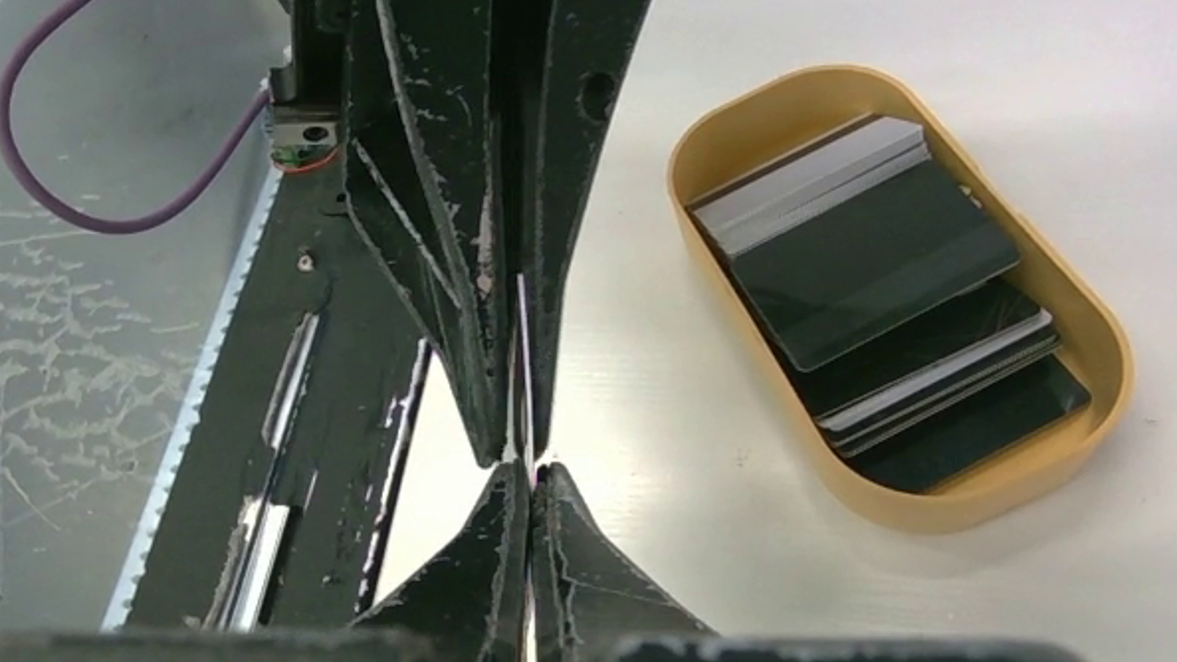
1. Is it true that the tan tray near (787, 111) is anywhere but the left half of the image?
Yes.
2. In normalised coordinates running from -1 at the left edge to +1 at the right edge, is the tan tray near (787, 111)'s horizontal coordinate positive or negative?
Positive.
